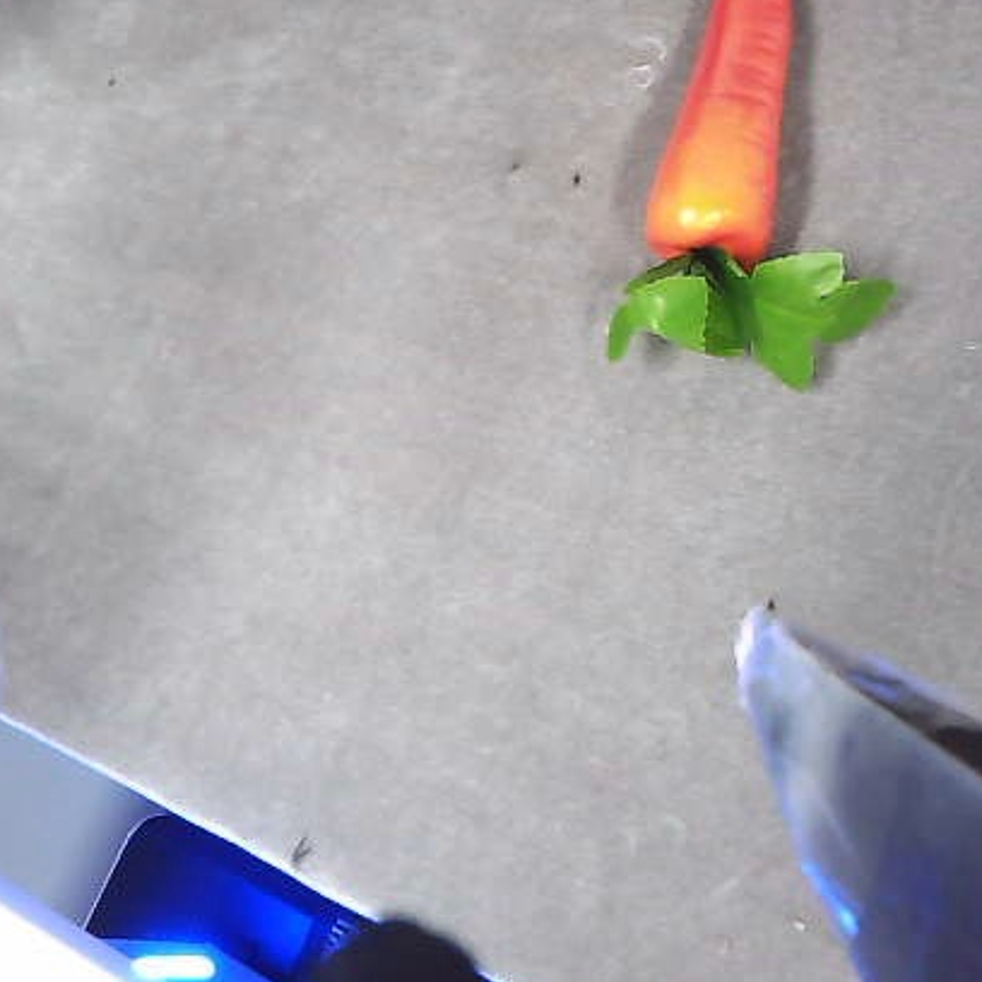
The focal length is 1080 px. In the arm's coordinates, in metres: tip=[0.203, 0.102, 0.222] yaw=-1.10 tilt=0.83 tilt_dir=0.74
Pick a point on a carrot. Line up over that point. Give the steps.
Carrot: at (730, 111)
Spot straight below the gripper: (566, 802)
Gap right in the picture ~ 0.070 m
Gap up in the picture ~ 0.206 m
Picture right, in the arm's axes = (cos(yaw), sin(yaw)) = (cos(-1.10), sin(-1.10)) = (0.454, -0.891)
Picture up, in the arm's axes = (-sin(yaw), cos(yaw)) = (0.891, 0.454)
Move = gap right * picture right + gap up * picture up = 0.070 * (0.454, -0.891) + 0.206 * (0.891, 0.454) = (0.215, 0.031) m
Target = tip + move = (0.203, 0.102) + (0.215, 0.031) = (0.418, 0.133) m
Length of the move = sqrt(0.215**2 + 0.031**2) = 0.217 m
Lined up already (within 0.02 m)? 0.217 >= 0.02, so no
